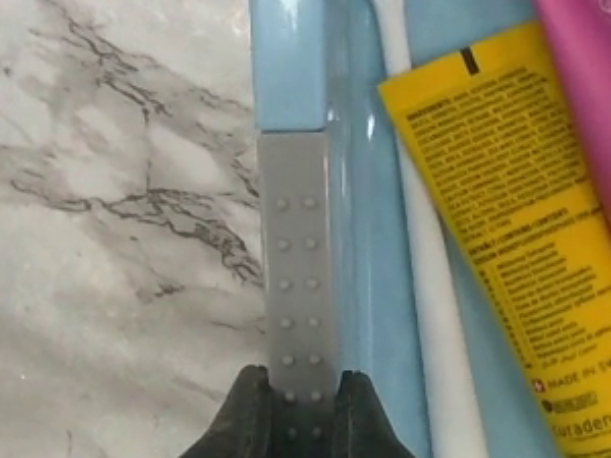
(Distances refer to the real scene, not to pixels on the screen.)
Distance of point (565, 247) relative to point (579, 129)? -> 27 mm
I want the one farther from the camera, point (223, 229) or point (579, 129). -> point (223, 229)
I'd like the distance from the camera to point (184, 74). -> 205 mm
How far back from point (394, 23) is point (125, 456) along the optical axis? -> 35 mm
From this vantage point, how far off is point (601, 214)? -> 184 mm
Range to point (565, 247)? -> 183 mm
